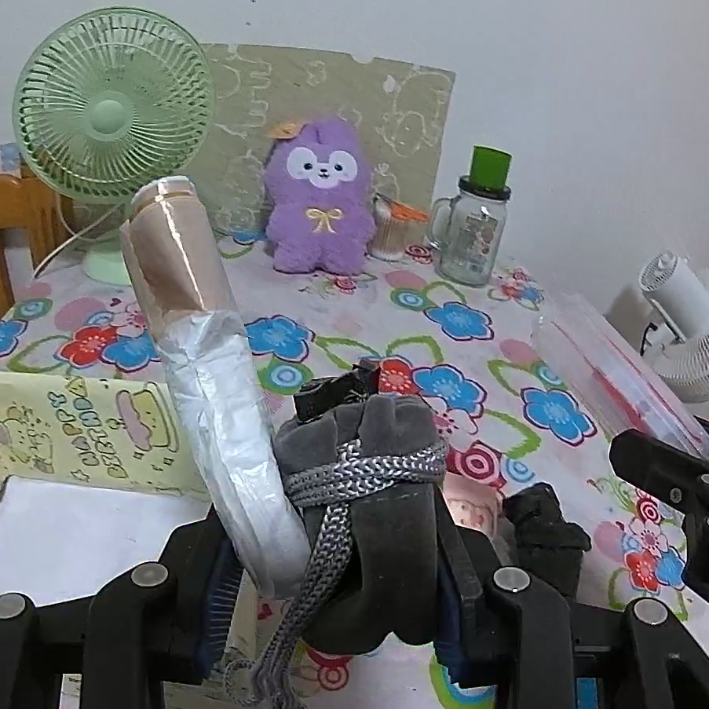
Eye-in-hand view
In the camera's frame, what displacement brings the green lid seen at (489, 168) to where the long plastic-wrapped roll seen at (210, 385) is? Give left/right, up/down and forward/back.
A) 23.2 cm to the right, 25.0 cm up, 46.4 cm back
B) 23.2 cm to the left, 25.0 cm up, 46.4 cm back
C) 23.2 cm to the left, 25.0 cm down, 46.4 cm back
D) 23.2 cm to the right, 25.0 cm down, 46.4 cm back
C
Compared with 7 cm, is the purple plush toy wider?
A) Yes
B) No
A
What horizontal direction, left or right, takes the green fan to the purple plush toy in this picture?
A) right
B) left
A
